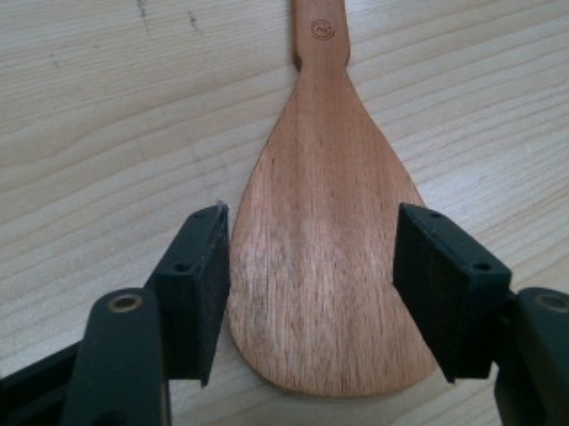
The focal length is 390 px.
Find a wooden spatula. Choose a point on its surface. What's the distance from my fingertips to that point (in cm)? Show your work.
Where the fingertips would meet: at (305, 238), depth ≈ 11.4 cm
Wooden spatula: at (328, 338), depth ≈ 12.0 cm
Forward = object depth − fingertip depth = 12.0 − 11.4 = 0.6 cm
Right of the fingertips ≈ 0.8 cm
Down from the fingertips ≈ 3.2 cm
Straight-line distance = √(forward² + right² + down²) = √(0.6² + 0.8² + 3.2²) = 3.4 cm
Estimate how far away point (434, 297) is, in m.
0.080
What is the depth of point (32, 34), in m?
0.172
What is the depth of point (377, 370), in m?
0.117
